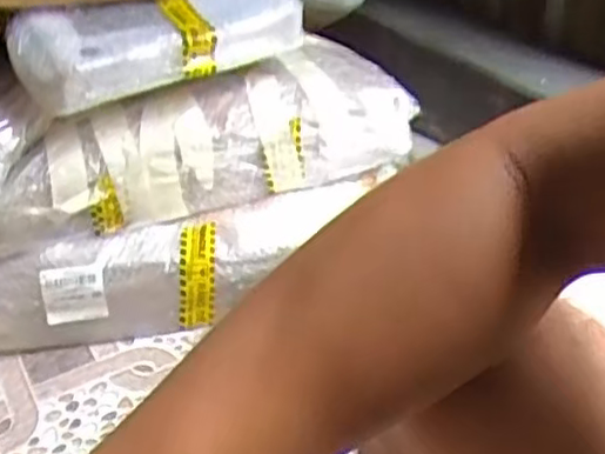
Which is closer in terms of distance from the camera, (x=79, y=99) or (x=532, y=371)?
(x=532, y=371)

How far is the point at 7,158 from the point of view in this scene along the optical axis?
0.993 metres

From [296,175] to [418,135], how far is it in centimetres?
28.5

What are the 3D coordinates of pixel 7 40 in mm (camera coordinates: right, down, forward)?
(-381, -241, 999)

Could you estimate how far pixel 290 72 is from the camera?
1112 millimetres

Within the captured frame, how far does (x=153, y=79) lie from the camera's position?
39.79 inches

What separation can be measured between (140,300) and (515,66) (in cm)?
69.8

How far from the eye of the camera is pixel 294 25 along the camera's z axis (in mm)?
1103

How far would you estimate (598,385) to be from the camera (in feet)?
1.037

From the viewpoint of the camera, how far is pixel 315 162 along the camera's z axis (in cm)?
111.3

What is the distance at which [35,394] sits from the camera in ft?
3.180

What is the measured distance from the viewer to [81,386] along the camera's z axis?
0.982 meters

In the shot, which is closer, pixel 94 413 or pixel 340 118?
pixel 94 413

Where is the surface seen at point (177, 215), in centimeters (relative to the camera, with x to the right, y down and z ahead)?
(-16.9, -1.5, 105.5)

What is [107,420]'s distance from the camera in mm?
941

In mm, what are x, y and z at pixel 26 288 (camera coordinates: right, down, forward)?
(-352, 79, 987)

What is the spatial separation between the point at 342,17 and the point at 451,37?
0.888 ft

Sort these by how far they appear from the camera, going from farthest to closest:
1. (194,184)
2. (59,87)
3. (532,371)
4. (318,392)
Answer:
(194,184)
(59,87)
(532,371)
(318,392)

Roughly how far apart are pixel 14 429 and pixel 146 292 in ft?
0.753

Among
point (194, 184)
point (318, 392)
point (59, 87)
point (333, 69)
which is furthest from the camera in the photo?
point (333, 69)

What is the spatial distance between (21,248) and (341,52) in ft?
1.732

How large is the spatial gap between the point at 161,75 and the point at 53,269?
0.286 meters

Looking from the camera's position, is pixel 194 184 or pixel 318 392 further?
pixel 194 184
